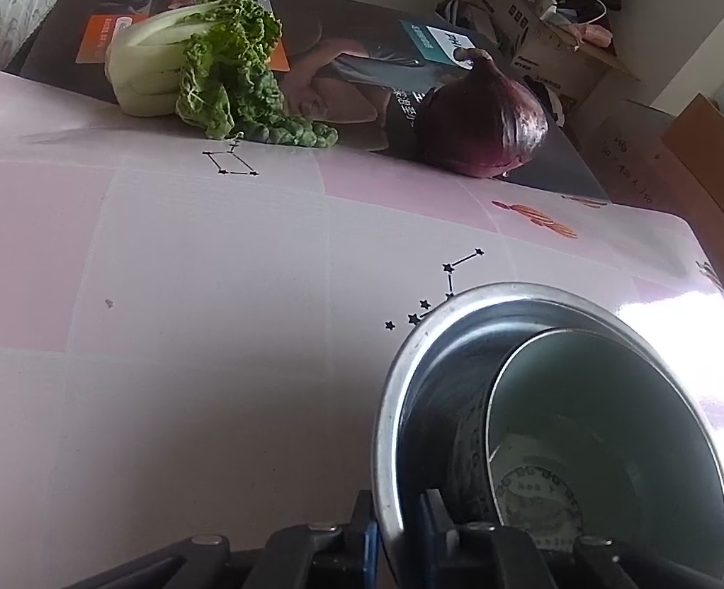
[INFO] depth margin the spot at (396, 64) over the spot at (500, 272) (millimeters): 238
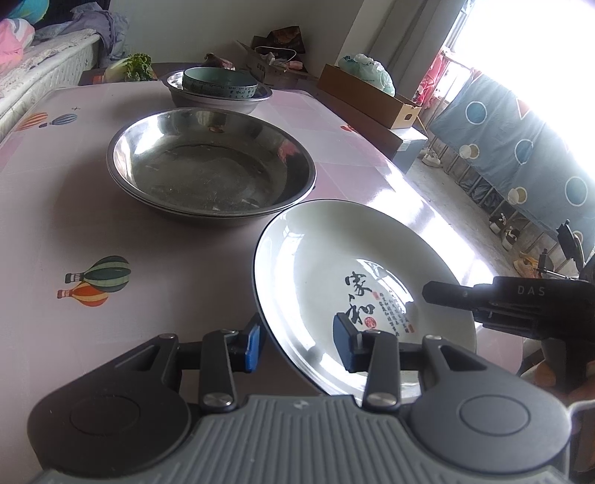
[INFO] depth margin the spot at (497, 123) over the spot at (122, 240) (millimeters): 1495
